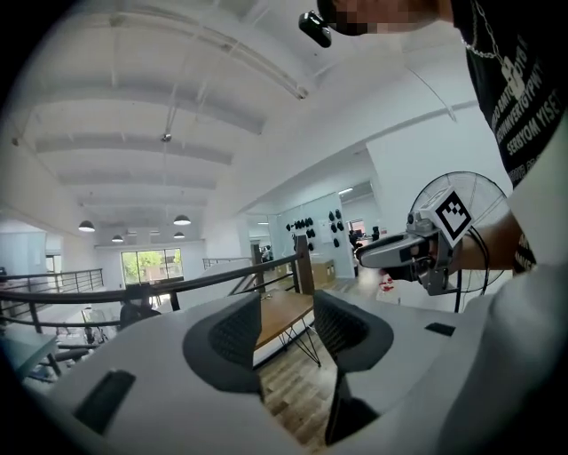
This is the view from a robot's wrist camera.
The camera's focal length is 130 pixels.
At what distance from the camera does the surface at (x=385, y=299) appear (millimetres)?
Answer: 1192
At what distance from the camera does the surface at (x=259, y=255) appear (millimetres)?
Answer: 2980
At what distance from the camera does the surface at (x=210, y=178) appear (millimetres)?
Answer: 4094
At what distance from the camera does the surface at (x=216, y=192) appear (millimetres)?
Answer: 4372
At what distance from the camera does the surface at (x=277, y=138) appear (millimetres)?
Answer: 2137
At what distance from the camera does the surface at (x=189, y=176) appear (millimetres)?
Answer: 3627
